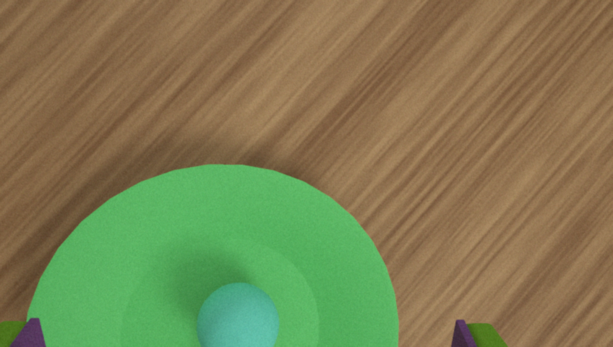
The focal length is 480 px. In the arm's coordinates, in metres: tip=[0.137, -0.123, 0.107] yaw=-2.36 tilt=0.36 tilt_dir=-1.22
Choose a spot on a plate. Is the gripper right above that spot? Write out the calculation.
Plate: at (207, 246)
Where the gripper would land: (232, 240)
Gap right in the picture ~ -0.012 m
Gap up in the picture ~ -0.002 m
Picture right, in the arm's axes = (cos(yaw), sin(yaw)) = (cos(-2.36), sin(-2.36)) = (-0.710, -0.704)
Picture up, in the arm's axes = (-sin(yaw), cos(yaw)) = (0.704, -0.710)
Move = gap right * picture right + gap up * picture up = -0.012 * (-0.710, -0.704) + (-0.002) * (0.704, -0.710) = (0.007, 0.010) m
Goal = tip + move = (0.137, -0.123) + (0.007, 0.010) = (0.144, -0.113) m
Distance to move = sqrt(0.007**2 + 0.010**2) = 0.012 m
Lined up (within 0.02 m)? 0.012 < 0.02, so yes
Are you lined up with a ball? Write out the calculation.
Ball: at (238, 318)
Where the gripper would land: (232, 240)
Gap right in the picture ~ 0.002 m
Gap up in the picture ~ -0.027 m
Picture right, in the arm's axes = (cos(yaw), sin(yaw)) = (cos(-2.36), sin(-2.36)) = (-0.710, -0.704)
Picture up, in the arm's axes = (-sin(yaw), cos(yaw)) = (0.704, -0.710)
Move = gap right * picture right + gap up * picture up = 0.002 * (-0.710, -0.704) + (-0.027) * (0.704, -0.710) = (-0.020, 0.018) m
Goal = tip + move = (0.137, -0.123) + (-0.020, 0.018) = (0.117, -0.105) m
Distance to move = sqrt((-0.020)**2 + 0.018**2) = 0.027 m
Lined up (within 0.02 m)? 0.027 >= 0.02, so no
